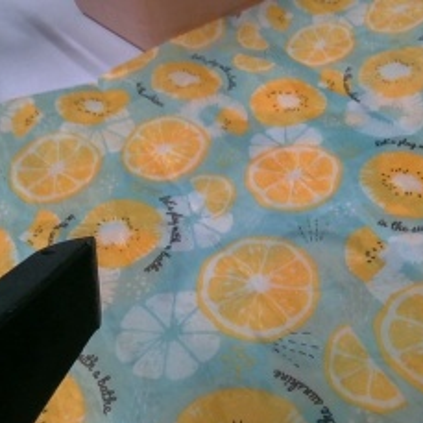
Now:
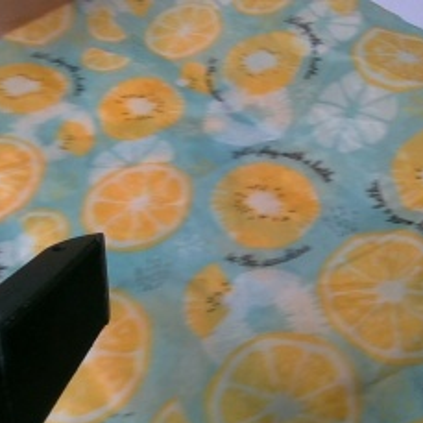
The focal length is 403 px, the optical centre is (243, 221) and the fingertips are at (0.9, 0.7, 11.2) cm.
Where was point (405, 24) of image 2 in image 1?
out of view
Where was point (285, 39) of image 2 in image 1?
[419, 53]
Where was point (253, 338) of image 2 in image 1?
[412, 285]
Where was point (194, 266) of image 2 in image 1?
[350, 227]
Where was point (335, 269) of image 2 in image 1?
out of view
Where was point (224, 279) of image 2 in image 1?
[378, 239]
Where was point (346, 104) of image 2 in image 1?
out of view
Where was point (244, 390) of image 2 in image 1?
[410, 322]
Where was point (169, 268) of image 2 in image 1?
[327, 227]
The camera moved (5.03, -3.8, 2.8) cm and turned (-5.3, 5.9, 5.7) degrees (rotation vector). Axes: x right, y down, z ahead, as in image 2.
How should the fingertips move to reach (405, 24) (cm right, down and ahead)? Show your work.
Match in image 1: out of view, so can't triangulate
Estimated depth ≈ 21.3 cm
Right of the camera ≈ 8.7 cm
Down from the camera ≈ -10.5 cm
Offset = (right, down, depth) − fingertips = (8.7, -10.5, 21.3) − (0.9, 0.7, 11.2) = (7.8, -11.2, 10.1) cm
Is that point where the fingertips would close? no
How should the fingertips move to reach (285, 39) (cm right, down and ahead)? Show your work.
Match in image 1: (419, 53)
Lens distortion: small
Without the rotation = (419, 53) rotated by (5.3, -5.9, -5.7) degrees = (359, 0)
Parallax in x = 359 − 285 = 74 px
Pixels from centre = 359 − 243 = 116 px
Depth = (focal length × move right − pixels from centre × move ahead) ÷ parallax = (403 × 5.03 − 116 × 2.8) ÷ 74 = (2027.09 − 324.8) ÷ 74 = 1702.29 ÷ 74 = 23.0 cm
Right of the camera = (x − centre x) × depth ÷ focal length = (285 − 243) × 23.0 ÷ 403 = 2.4 cm
Down from the camera = (y − centre y) × depth ÷ focal length = (39 − 221) × 23.0 ÷ 403 = -10.4 cm
Offset = (right, down, depth) − fingertips = (2.4, -10.4, 23.0) − (0.9, 0.7, 11.2) = (1.5, -11.1, 11.8) cm
Is that point where the fingertips would close? no
